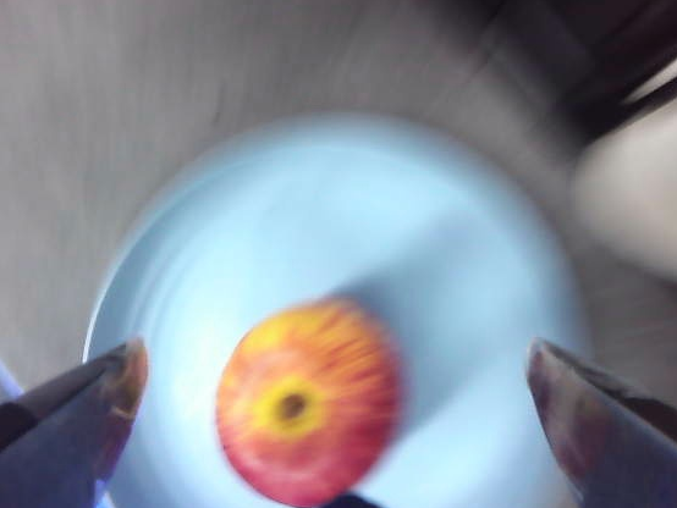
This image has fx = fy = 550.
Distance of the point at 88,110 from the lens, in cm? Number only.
26.1
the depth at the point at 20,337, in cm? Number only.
25.6
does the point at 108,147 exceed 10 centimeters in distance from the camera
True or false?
True.
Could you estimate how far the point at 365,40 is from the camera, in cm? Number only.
25.6
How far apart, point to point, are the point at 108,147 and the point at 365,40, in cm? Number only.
13.0
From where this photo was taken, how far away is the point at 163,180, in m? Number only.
0.255
